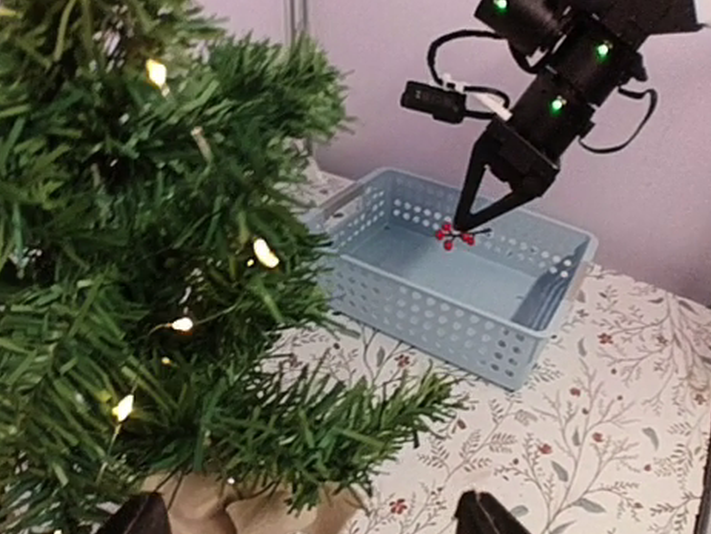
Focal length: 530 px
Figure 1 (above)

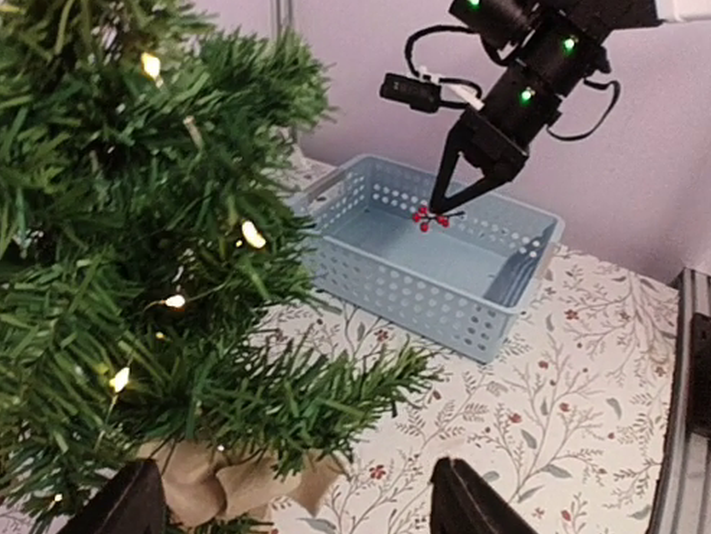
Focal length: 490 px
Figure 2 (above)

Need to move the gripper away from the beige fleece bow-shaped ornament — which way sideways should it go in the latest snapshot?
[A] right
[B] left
[A] right
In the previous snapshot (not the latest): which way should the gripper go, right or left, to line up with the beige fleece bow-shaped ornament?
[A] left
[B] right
[A] left
